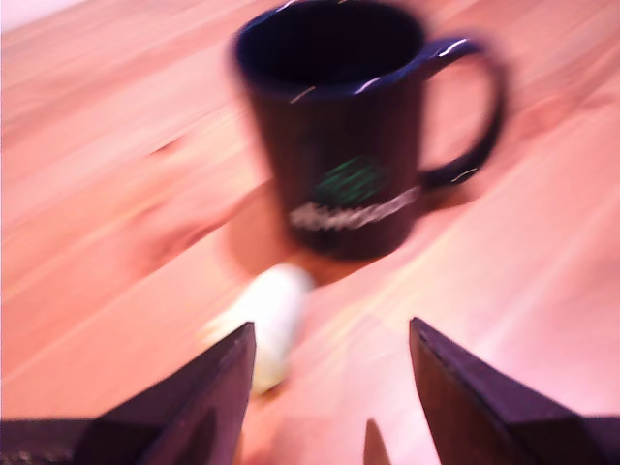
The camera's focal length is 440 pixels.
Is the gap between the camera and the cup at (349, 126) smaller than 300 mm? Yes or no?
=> Yes.
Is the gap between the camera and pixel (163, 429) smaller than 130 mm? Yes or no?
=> Yes.
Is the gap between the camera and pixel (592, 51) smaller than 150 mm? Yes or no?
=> No.
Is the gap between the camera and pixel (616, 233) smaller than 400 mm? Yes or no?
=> Yes.
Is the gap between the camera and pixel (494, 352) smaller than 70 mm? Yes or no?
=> No.
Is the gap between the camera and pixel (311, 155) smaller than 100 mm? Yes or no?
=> No.
